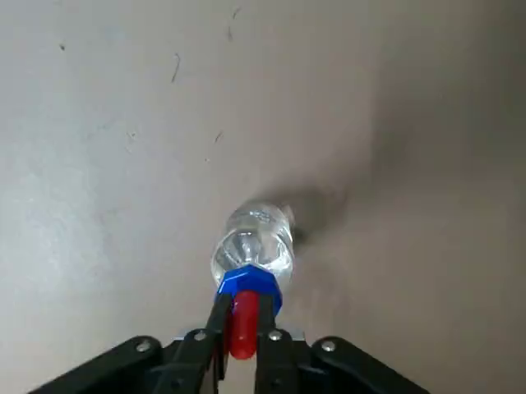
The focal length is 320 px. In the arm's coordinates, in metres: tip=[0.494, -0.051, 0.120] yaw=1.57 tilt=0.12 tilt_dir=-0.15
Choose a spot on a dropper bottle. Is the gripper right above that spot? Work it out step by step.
Dropper bottle: pixel (255, 242)
Where the gripper would land: (246, 309)
Gap right in the image ~ 0.002 m
Gap up in the image ~ 0.013 m
Image right, in the arm's axes = (cos(yaw), sin(yaw)) = (cos(1.57), sin(1.57)) = (0.001, 1.000)
Image up, in the arm's axes = (-sin(yaw), cos(yaw)) = (-1.000, 0.001)
Move = gap right * image right + gap up * image up = 0.002 * (0.001, 1.000) + 0.013 * (-1.000, 0.001) = (-0.013, 0.002) m
Goal = tip + move = (0.494, -0.051) + (-0.013, 0.002) = (0.481, -0.049) m
Distance to move = sqrt((-0.013)**2 + 0.002**2) = 0.013 m
Lined up (within 0.02 m)? 0.013 < 0.02, so yes
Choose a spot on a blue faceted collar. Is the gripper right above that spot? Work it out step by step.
Blue faceted collar: pixel (251, 281)
Where the gripper would land: (246, 309)
Gap right in the image ~ 0.002 m
Gap up in the image ~ 0.010 m
Image right, in the arm's axes = (cos(yaw), sin(yaw)) = (cos(1.57), sin(1.57)) = (0.001, 1.000)
Image up, in the arm's axes = (-sin(yaw), cos(yaw)) = (-1.000, 0.001)
Move = gap right * image right + gap up * image up = 0.002 * (0.001, 1.000) + 0.010 * (-1.000, 0.001) = (-0.010, 0.002) m
Goal = tip + move = (0.494, -0.051) + (-0.010, 0.002) = (0.484, -0.049) m
Distance to move = sqrt((-0.010)**2 + 0.002**2) = 0.010 m
Lined up (within 0.02 m)? 0.010 < 0.02, so yes
